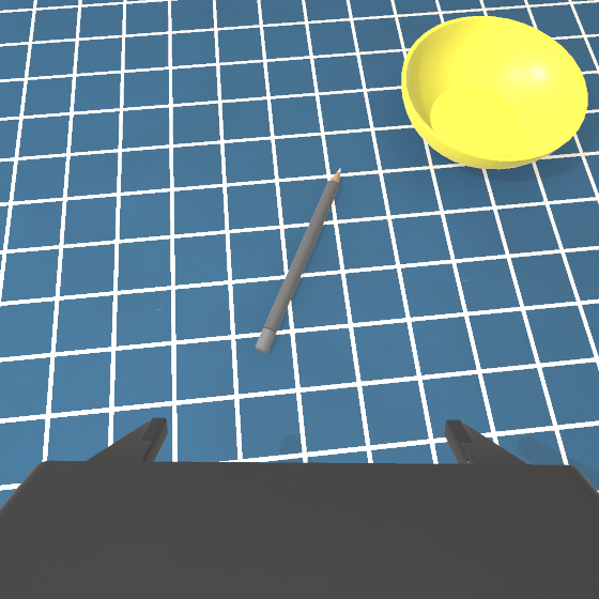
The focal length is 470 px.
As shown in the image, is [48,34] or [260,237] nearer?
[260,237]

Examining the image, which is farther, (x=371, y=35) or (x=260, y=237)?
(x=371, y=35)

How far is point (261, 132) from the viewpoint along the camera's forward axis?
1.130 ft

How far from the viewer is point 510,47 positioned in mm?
340

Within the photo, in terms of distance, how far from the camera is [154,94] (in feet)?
1.168

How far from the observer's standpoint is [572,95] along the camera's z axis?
1.040 feet

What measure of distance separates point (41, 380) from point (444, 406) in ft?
0.799

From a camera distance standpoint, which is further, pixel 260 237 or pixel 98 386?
pixel 260 237

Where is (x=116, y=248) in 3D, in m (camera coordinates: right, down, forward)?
(-0.123, -0.034, 0.312)

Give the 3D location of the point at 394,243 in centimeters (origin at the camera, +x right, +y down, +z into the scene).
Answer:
(6.4, -3.8, 31.4)

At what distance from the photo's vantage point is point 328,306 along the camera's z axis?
29.9 cm

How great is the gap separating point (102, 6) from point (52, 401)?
323 mm

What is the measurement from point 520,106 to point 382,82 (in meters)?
0.104

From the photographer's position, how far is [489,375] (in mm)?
284

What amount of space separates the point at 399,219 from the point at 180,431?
197mm

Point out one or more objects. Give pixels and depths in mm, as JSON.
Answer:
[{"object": "pen", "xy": [297, 265], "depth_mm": 299}, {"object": "bowl", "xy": [492, 92], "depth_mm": 352}]

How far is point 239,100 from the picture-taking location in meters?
0.354

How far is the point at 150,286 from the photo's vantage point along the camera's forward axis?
303mm
